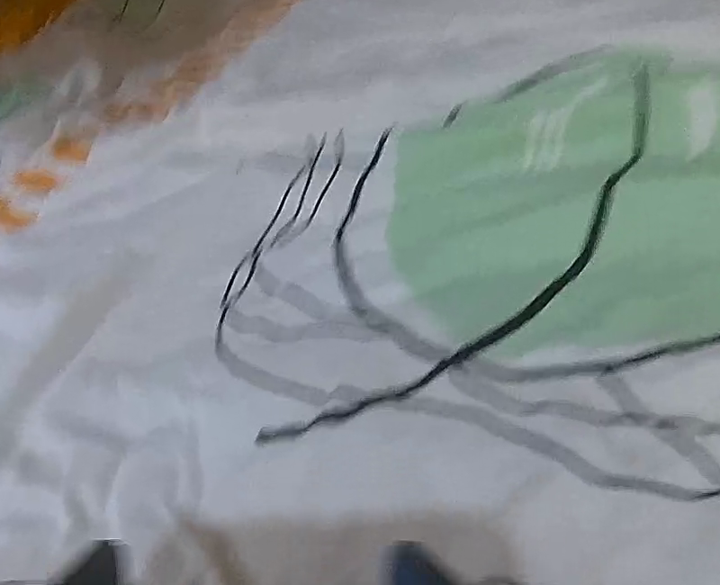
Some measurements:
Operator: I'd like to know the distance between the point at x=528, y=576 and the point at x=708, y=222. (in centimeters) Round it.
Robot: 16 cm
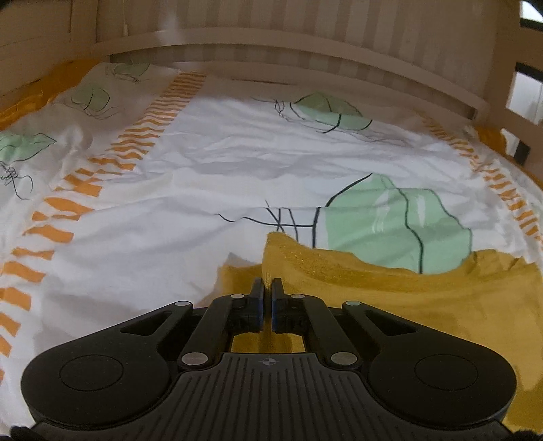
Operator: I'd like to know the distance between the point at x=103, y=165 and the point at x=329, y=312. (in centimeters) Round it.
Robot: 37 cm
